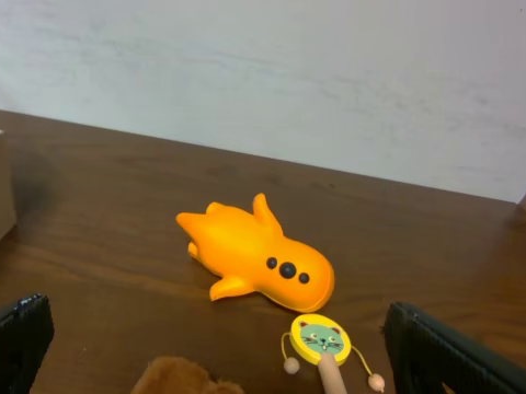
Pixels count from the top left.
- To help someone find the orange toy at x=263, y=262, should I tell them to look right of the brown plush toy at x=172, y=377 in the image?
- Yes
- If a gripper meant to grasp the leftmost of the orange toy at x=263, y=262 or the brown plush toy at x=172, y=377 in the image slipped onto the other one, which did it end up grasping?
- The orange toy
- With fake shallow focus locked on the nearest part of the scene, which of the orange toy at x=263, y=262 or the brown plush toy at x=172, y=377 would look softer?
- The orange toy
